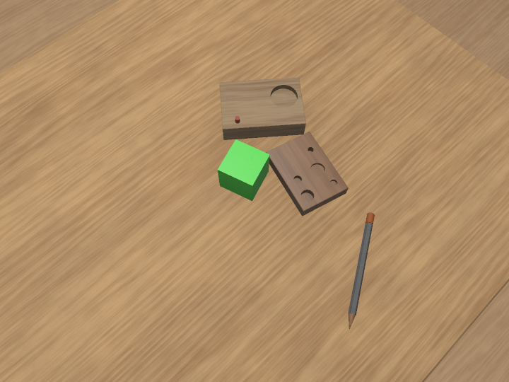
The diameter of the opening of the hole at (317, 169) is 1.7 cm.
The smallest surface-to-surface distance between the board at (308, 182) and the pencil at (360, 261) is 3.4 cm.
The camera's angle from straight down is 24°.
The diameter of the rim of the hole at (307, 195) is 1.5 cm.
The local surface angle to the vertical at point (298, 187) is 89°.
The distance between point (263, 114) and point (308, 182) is 9.8 cm.
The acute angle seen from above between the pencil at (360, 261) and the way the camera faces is 14°.
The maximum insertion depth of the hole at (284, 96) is 0.8 cm.
